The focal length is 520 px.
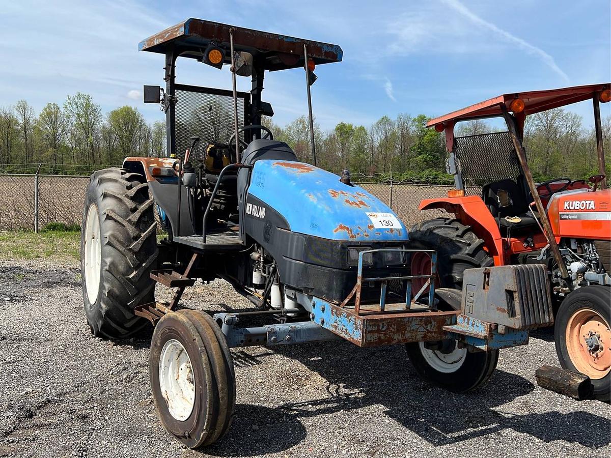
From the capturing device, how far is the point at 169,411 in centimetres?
321

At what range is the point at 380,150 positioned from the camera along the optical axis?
4741 centimetres

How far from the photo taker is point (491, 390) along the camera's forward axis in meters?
4.11

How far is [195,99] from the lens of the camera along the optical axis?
5305 mm

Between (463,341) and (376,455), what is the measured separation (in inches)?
32.7

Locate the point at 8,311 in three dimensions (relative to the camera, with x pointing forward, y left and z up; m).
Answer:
(5.70, 3.22, -0.90)

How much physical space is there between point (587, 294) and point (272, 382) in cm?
259

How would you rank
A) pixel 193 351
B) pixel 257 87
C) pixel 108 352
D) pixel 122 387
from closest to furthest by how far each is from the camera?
pixel 193 351
pixel 122 387
pixel 108 352
pixel 257 87

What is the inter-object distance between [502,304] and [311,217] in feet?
3.95

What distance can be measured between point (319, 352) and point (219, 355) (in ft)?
6.90

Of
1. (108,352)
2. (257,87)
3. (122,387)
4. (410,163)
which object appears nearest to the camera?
(122,387)

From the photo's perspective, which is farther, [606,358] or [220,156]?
[220,156]

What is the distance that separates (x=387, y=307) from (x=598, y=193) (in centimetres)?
275

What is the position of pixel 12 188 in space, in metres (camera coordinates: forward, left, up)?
(14.94, 8.34, 1.17)

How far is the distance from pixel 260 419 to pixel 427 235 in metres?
3.08

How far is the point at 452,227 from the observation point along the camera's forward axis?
224 inches

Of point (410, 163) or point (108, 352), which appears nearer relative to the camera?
point (108, 352)

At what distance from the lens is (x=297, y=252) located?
329cm

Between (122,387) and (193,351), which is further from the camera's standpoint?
(122,387)

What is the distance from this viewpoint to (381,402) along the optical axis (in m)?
3.79

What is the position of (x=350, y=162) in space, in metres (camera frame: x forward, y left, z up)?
(45.69, -3.88, 5.78)

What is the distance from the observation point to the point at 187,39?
15.2 feet

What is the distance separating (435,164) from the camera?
3966 centimetres
